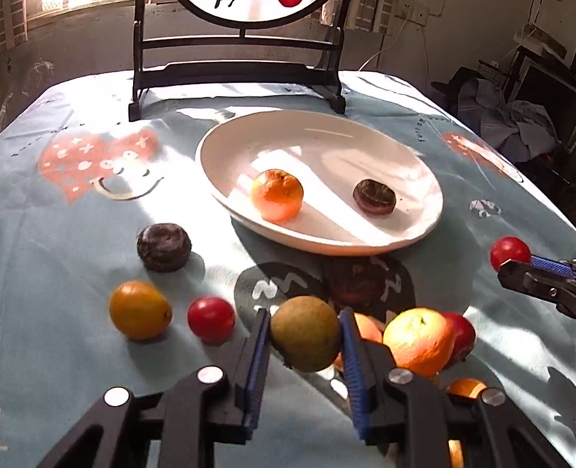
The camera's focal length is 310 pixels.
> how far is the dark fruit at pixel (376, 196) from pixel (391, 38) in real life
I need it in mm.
1149 mm
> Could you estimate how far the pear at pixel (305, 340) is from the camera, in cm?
10.4 cm
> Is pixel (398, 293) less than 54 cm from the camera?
yes
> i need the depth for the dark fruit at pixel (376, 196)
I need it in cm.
28.8 cm
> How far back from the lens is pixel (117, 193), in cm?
27.6 cm
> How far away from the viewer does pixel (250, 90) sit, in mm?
536 mm
